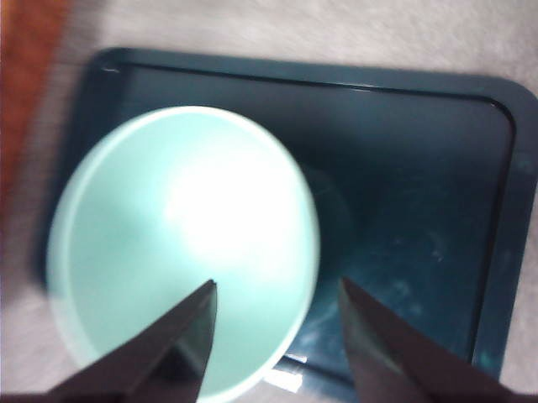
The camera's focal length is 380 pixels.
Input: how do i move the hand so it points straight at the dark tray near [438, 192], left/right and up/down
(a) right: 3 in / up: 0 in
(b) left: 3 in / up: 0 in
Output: a
